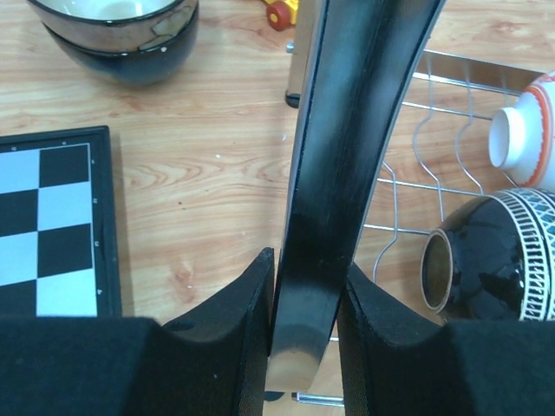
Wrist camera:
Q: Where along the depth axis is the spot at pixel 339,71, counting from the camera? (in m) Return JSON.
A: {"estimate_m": 0.07}
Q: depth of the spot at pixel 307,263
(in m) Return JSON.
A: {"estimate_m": 0.09}
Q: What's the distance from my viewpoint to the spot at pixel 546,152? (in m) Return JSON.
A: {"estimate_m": 0.25}
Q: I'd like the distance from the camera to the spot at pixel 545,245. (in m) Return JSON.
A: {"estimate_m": 0.18}
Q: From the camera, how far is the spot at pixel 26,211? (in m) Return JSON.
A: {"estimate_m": 0.28}
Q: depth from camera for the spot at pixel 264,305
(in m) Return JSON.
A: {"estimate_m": 0.10}
